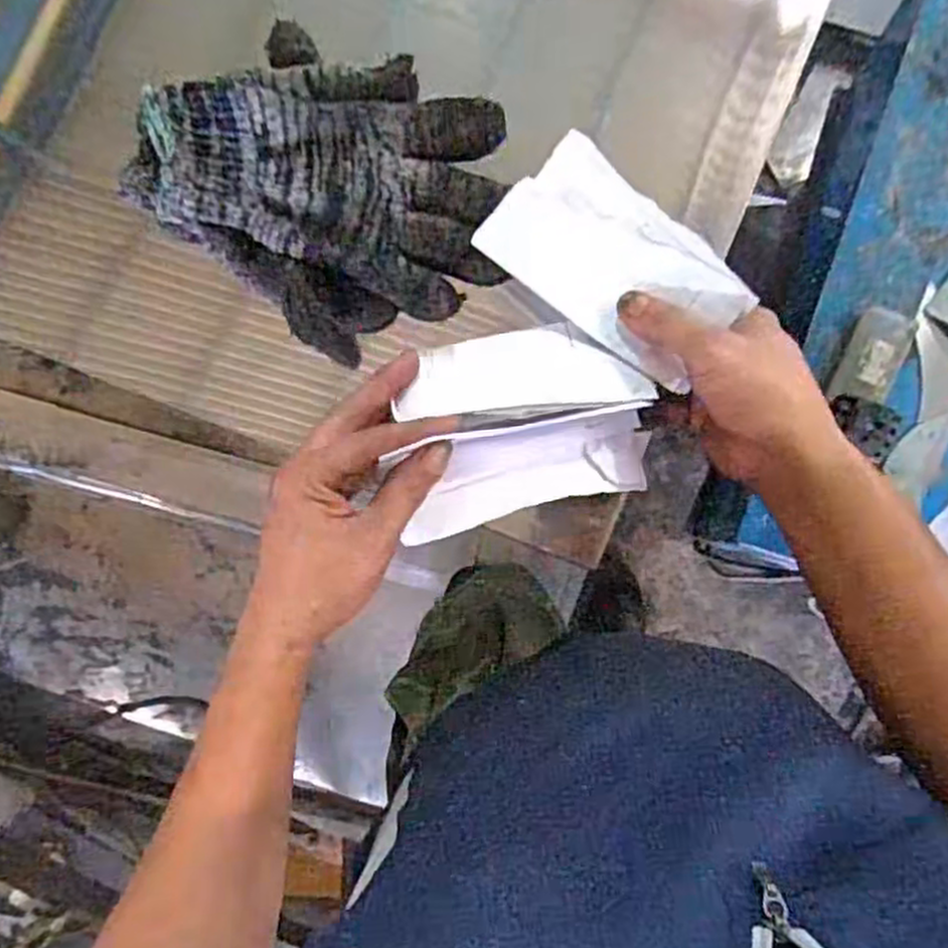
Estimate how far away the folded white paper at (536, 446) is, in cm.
45.7
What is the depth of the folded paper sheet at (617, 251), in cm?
45.1
